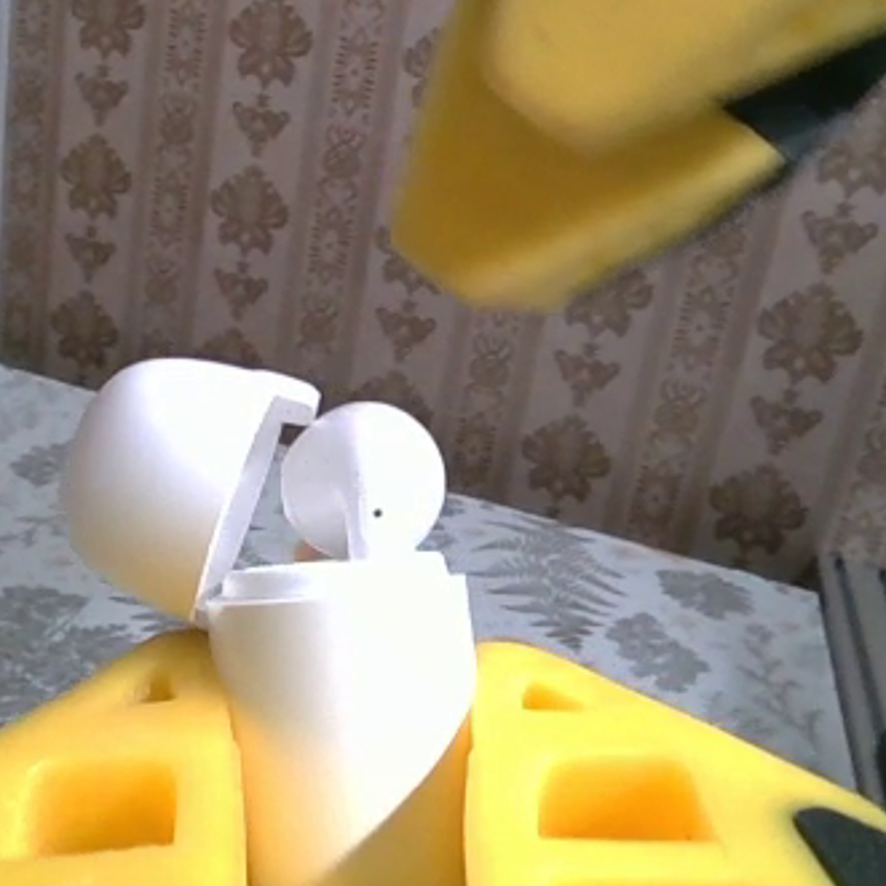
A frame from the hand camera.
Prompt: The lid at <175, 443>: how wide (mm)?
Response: 16

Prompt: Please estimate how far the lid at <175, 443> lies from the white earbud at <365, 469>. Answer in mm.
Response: 19

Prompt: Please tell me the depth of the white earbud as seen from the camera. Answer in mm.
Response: 91

